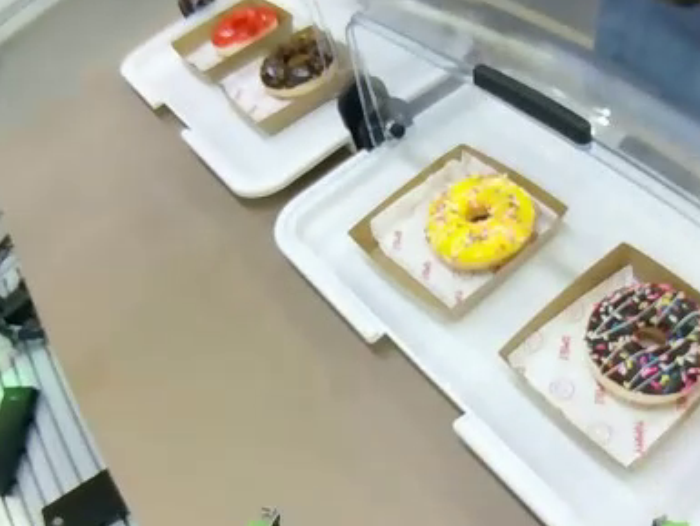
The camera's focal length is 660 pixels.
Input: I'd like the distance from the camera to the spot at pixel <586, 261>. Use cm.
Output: approximately 51.8 centimetres
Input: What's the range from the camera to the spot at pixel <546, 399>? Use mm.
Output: approximately 454 millimetres
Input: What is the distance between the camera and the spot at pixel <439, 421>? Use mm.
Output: approximately 477 millimetres
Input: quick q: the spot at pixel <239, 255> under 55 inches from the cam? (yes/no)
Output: yes
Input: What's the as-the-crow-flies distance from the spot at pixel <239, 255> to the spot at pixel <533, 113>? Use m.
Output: approximately 0.352 metres
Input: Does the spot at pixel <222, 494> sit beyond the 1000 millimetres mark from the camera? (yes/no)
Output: no
